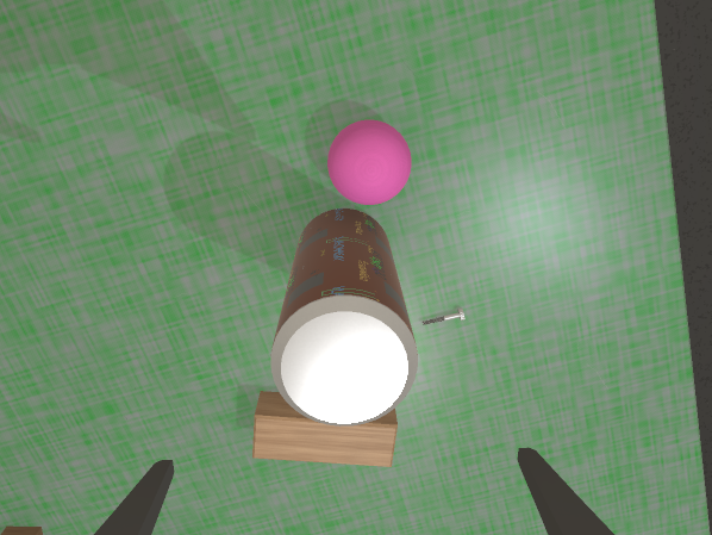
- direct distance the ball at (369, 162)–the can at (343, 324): 10.1 cm
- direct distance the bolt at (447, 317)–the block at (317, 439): 10.5 cm
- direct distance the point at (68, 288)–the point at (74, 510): 16.2 cm
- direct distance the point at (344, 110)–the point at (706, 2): 84.9 cm
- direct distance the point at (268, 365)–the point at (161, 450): 9.5 cm
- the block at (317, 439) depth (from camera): 33.5 cm
